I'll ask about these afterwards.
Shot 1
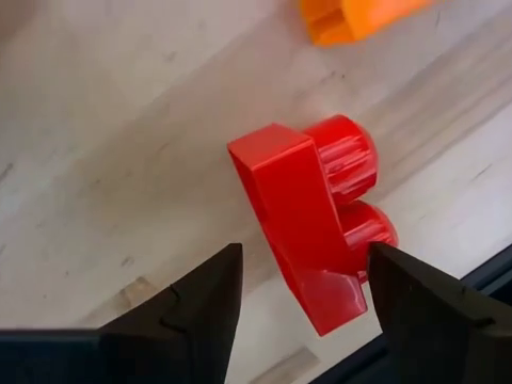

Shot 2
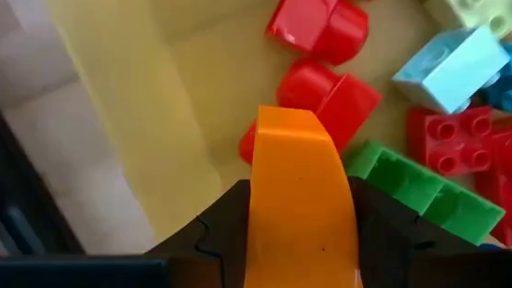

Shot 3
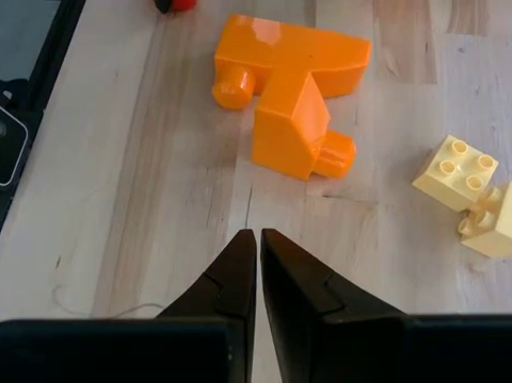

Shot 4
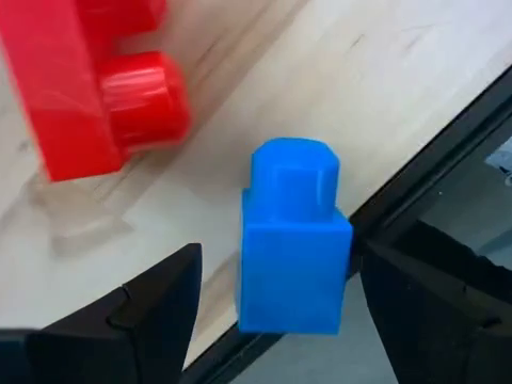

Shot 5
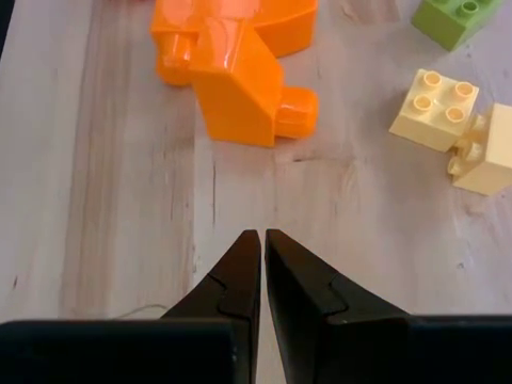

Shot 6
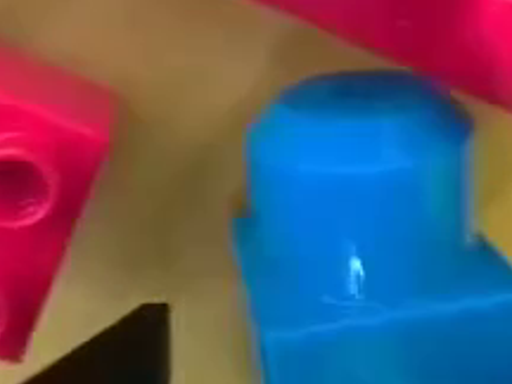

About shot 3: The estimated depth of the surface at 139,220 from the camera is 0.210 m.
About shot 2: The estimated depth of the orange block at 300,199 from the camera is 0.081 m.
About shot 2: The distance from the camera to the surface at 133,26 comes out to 0.152 m.
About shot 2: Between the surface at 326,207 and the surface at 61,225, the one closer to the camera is the surface at 326,207.
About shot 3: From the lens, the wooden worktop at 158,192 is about 0.217 m away.
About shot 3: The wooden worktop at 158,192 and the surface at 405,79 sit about 0.189 m from each other.
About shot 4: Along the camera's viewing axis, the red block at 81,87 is 0.082 m out.
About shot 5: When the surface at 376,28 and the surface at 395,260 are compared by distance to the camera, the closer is the surface at 395,260.
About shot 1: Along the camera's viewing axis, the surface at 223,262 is 0.089 m out.
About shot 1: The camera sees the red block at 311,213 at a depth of 0.093 m.
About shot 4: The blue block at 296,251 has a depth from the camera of 0.098 m.
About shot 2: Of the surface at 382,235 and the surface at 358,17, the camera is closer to the surface at 382,235.
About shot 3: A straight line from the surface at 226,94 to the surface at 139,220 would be 0.097 m long.
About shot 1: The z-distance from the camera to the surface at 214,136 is 0.113 m.
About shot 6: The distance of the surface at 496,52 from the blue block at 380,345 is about 0.031 m.
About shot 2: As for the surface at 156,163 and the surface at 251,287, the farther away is the surface at 156,163.
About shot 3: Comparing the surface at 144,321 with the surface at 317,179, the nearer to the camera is the surface at 144,321.
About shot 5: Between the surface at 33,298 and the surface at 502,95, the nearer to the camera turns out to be the surface at 33,298.
